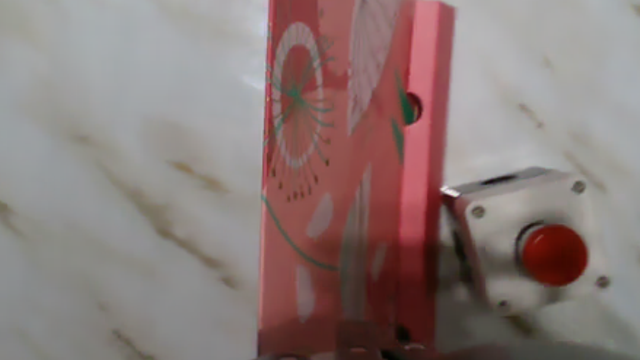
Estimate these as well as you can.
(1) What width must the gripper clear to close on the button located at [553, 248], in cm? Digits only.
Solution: 3.5
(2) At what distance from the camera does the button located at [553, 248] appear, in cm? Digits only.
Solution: 35.9
